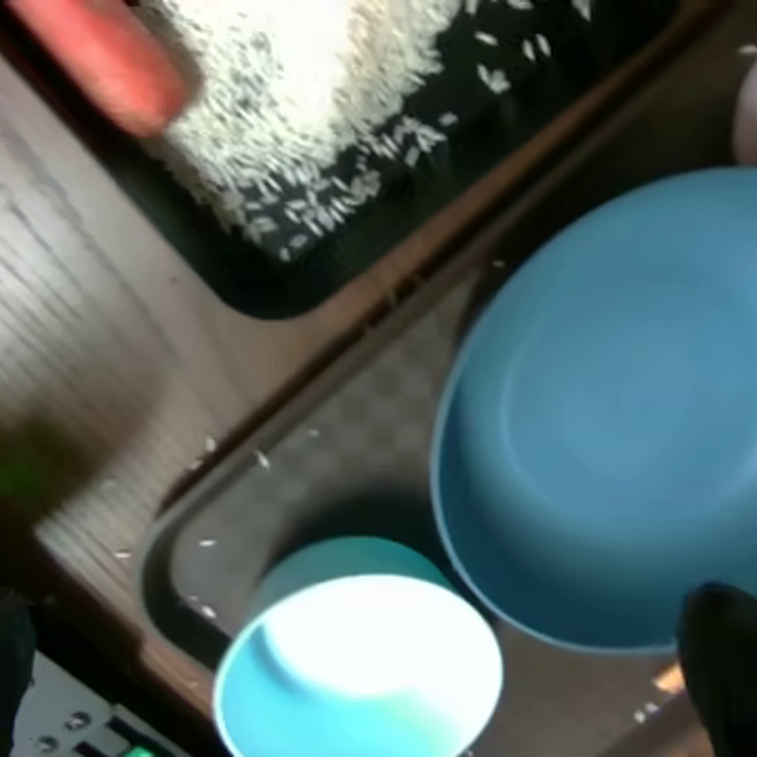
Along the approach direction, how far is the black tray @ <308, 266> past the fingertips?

Approx. 186 millimetres.

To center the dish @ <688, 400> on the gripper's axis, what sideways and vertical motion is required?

Go 150 millimetres to the right and 72 millimetres down.

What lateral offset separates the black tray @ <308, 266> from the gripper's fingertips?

Maybe 19 millimetres to the left.

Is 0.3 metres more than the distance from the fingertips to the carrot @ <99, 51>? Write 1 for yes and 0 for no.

1

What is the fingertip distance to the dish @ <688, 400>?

Approximately 262 millimetres.

